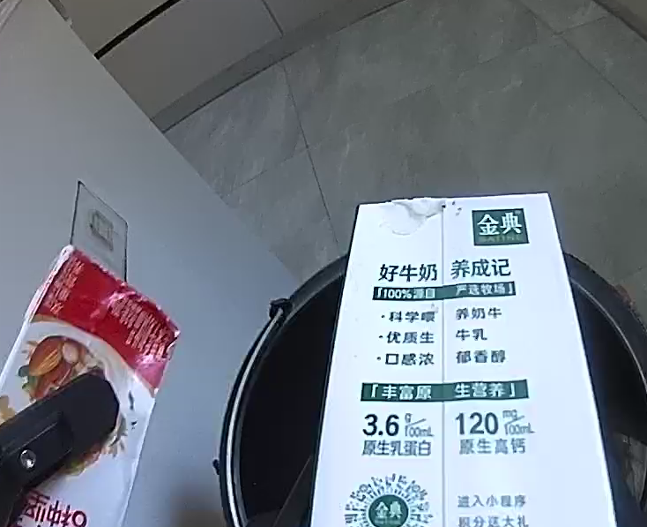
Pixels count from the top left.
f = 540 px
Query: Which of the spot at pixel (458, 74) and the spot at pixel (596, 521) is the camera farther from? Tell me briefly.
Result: The spot at pixel (458, 74).
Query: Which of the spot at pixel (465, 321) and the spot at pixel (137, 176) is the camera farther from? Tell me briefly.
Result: The spot at pixel (137, 176).
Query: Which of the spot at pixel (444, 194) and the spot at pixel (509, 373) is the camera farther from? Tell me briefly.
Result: The spot at pixel (444, 194).
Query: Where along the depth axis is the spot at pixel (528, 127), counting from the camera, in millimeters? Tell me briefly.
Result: 1209 millimetres from the camera.
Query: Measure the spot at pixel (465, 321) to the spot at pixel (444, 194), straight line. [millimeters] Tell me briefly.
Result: Somewhere around 1140 millimetres.
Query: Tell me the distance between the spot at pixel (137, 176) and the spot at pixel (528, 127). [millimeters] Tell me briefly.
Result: Close to 949 millimetres.
